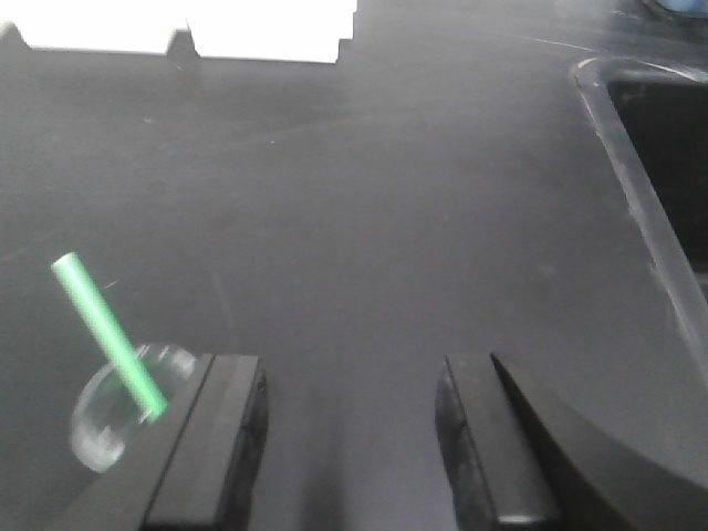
80 cm — is the point at column 356, row 97 closer than that to the camera?
[a] No [b] Yes
[b]
The point at column 374, row 349 is it farther from camera than the point at column 474, row 68?
[a] No [b] Yes
[a]
the depth at the point at column 407, row 345?
[a] 14.5 cm [b] 31.2 cm
[b]
How far does the camera sit from the point at column 157, row 328?
[a] 55.2 cm [b] 31.4 cm [c] 17.9 cm
[b]
Note to self: check how much farther the point at column 61, row 118 is from the camera than the point at column 215, row 232.
[a] 7.2 cm [b] 13.9 cm [c] 3.7 cm [d] 1.9 cm
[a]
